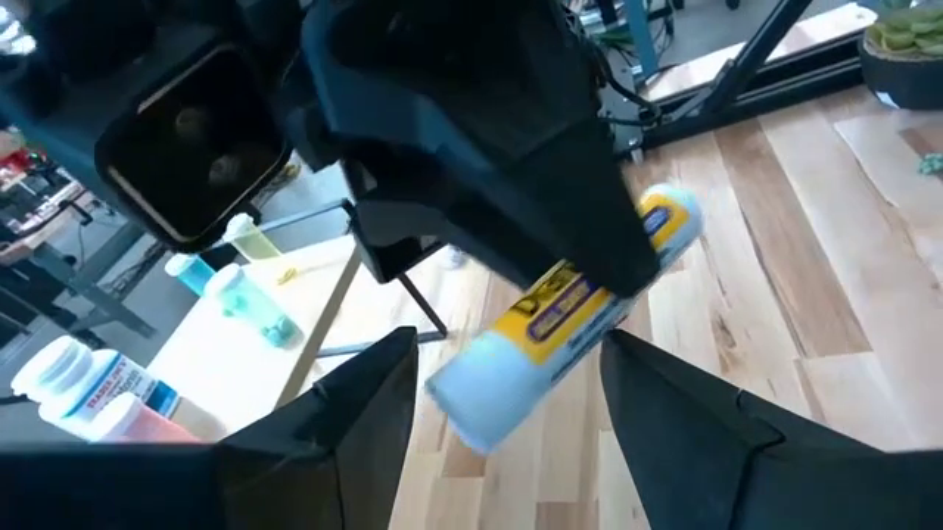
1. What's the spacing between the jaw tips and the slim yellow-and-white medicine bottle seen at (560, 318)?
Close to 0.5 in.
